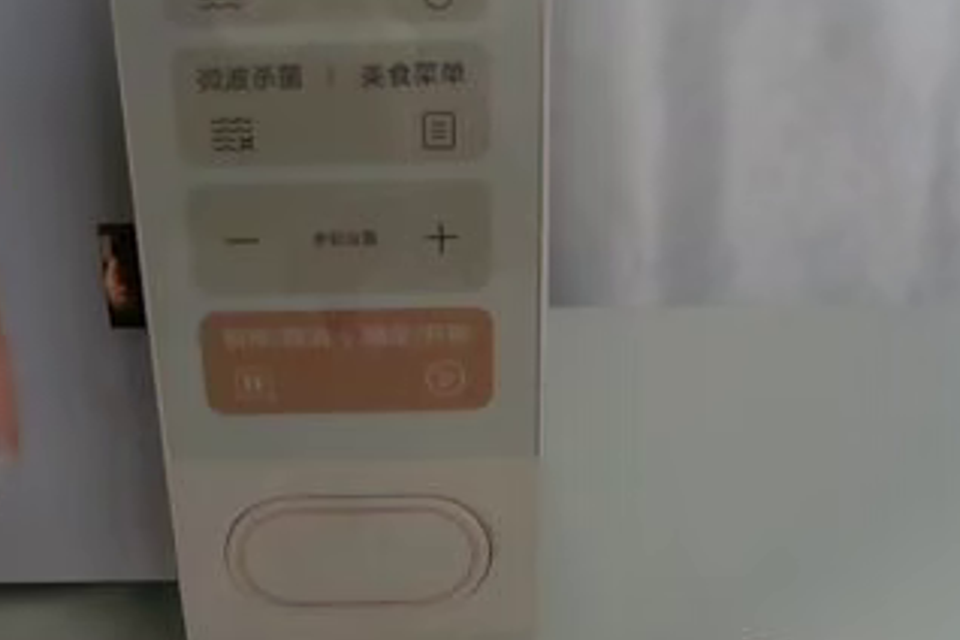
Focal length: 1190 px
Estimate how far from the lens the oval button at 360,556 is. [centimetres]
around 26.2 cm
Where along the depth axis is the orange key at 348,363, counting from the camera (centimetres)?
around 24.4 cm
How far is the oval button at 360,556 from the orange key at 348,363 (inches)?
around 1.9 in
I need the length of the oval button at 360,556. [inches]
around 2.3 in
